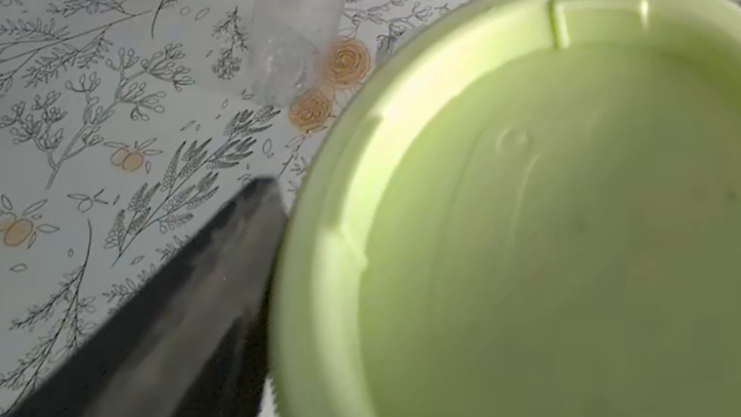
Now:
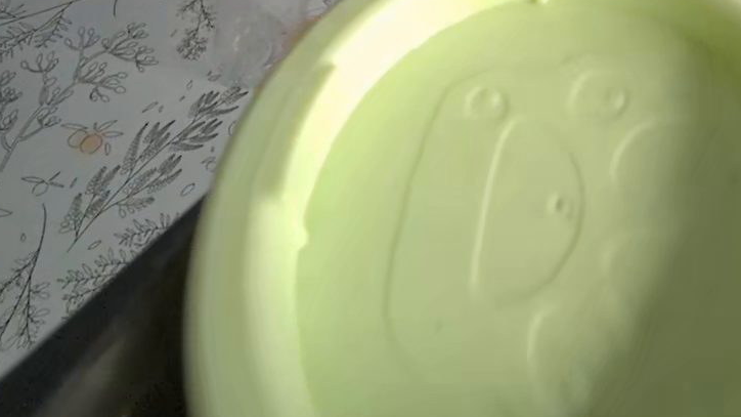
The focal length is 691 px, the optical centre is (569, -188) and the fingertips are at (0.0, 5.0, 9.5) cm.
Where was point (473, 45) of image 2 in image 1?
[502, 91]
